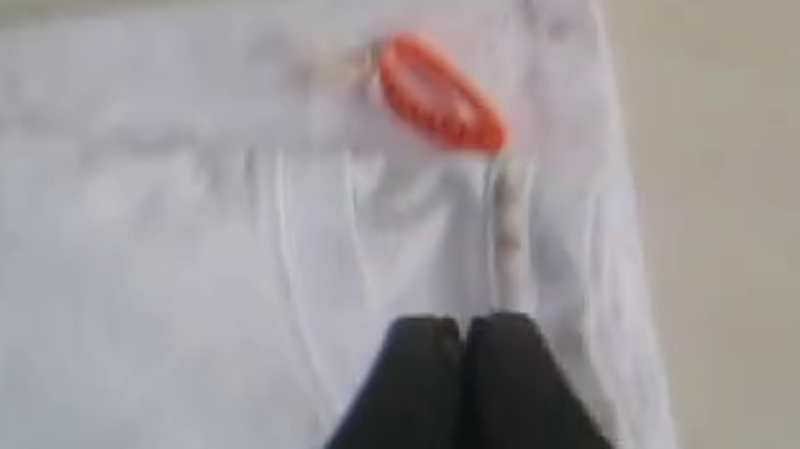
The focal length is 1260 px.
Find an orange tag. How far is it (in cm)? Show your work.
Position in the image: (434, 96)
Edges: (380, 47), (492, 153)
Size in pixels = √((492 - 380)² + (153 - 47)²) = 154 px
True size ≈ 4.8 cm
Depth = focal length · true size / size in pixels = 1260 · 4.8 / 154 = 39.3 cm
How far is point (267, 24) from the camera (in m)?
0.392
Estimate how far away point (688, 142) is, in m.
0.354
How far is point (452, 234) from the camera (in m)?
0.350
